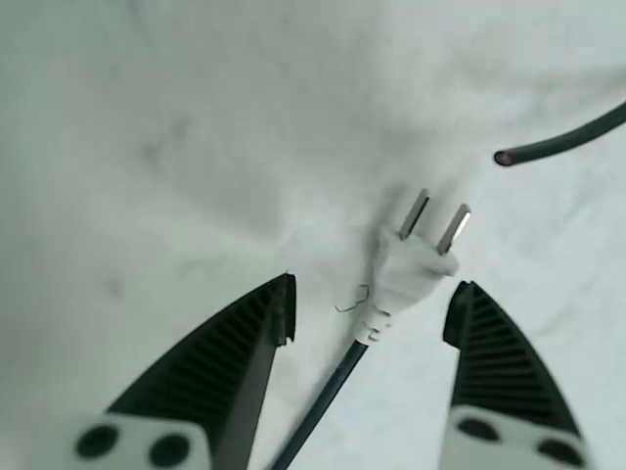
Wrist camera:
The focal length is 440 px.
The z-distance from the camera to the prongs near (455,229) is 133mm.
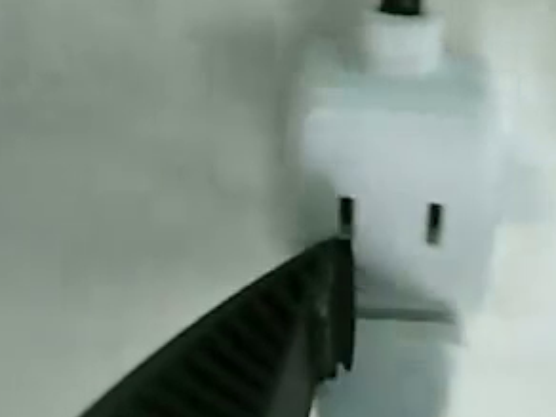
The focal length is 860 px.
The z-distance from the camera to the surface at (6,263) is 162mm.
